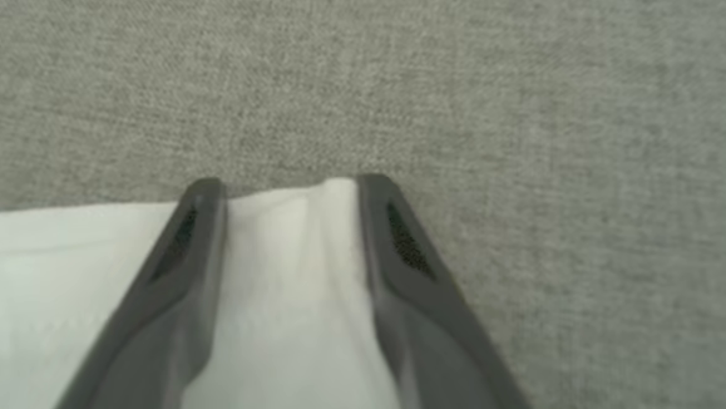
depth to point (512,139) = 11 centimeters
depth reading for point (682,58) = 12 centimeters
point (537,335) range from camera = 10 centimeters
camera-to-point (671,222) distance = 11 centimeters
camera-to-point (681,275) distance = 11 centimeters
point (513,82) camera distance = 12 centimeters
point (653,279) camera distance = 11 centimeters
